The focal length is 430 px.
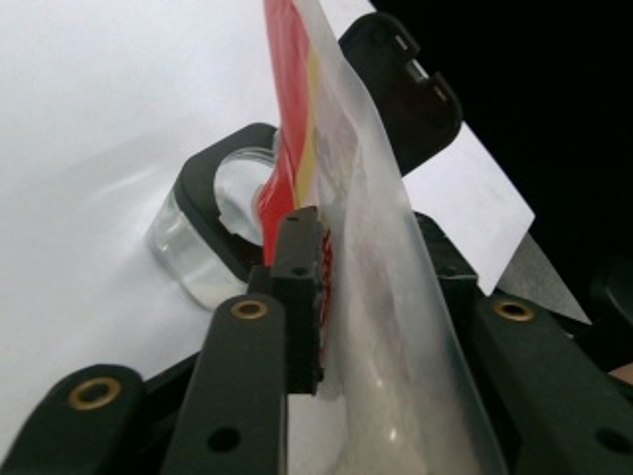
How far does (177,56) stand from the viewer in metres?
0.32

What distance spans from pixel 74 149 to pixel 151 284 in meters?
0.10

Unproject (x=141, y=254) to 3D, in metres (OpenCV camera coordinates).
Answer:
(-0.106, 0.010, 0.258)

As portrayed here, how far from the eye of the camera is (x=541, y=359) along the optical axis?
6.3 centimetres

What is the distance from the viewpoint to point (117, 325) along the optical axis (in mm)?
238

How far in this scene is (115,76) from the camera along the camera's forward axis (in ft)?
0.95

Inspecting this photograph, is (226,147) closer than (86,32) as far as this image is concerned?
Yes

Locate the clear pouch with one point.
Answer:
(366, 327)

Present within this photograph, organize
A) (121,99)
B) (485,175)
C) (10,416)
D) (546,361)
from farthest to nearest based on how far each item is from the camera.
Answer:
(485,175) → (121,99) → (10,416) → (546,361)

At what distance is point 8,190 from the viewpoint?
232 millimetres

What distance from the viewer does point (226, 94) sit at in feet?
1.09

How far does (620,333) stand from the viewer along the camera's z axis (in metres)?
0.40

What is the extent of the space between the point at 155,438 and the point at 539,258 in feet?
5.55

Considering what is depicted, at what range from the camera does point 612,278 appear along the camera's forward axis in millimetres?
406

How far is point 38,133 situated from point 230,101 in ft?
0.44

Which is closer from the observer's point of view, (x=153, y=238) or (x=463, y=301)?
(x=463, y=301)

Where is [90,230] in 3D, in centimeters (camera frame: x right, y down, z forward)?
(-13.1, -0.4, 24.7)

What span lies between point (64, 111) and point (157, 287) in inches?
4.90
